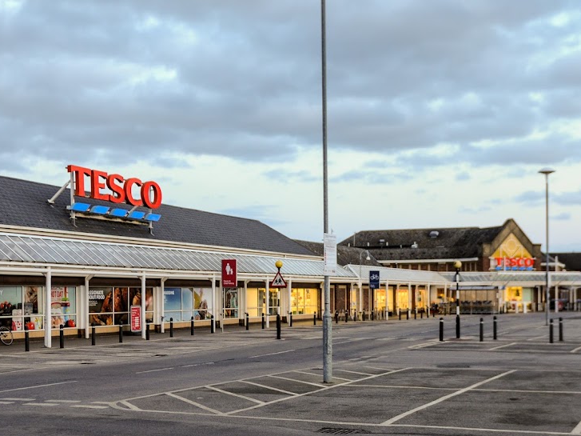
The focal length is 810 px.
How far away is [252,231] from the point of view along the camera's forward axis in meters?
64.8

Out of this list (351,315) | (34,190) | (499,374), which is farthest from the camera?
(351,315)

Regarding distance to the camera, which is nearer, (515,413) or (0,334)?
(515,413)

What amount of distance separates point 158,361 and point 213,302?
1886 centimetres

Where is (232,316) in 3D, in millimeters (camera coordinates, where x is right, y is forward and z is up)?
(-3964, 54711, -6679)

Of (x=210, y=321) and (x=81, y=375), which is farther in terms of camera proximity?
(x=210, y=321)

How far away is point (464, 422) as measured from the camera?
1369cm

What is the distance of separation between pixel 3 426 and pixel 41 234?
28238 millimetres

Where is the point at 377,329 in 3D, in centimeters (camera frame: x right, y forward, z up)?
(532, 4931, -679)

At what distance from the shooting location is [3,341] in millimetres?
35868

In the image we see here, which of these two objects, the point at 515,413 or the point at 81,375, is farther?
the point at 81,375

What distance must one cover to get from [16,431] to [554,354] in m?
20.6

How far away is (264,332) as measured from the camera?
45612 millimetres

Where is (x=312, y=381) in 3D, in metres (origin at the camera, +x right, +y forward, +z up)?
(0.56, 20.07, -4.06)

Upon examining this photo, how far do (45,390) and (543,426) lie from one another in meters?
10.9

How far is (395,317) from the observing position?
75.0 m

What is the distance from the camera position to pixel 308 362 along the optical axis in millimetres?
25695

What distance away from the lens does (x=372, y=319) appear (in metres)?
65.4

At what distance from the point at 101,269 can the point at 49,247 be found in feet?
8.95

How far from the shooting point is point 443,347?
1270 inches

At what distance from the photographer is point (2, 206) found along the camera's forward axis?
39.7 meters

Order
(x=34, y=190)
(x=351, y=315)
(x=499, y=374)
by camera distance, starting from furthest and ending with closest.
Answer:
(x=351, y=315)
(x=34, y=190)
(x=499, y=374)

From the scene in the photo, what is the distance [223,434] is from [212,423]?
1.18m
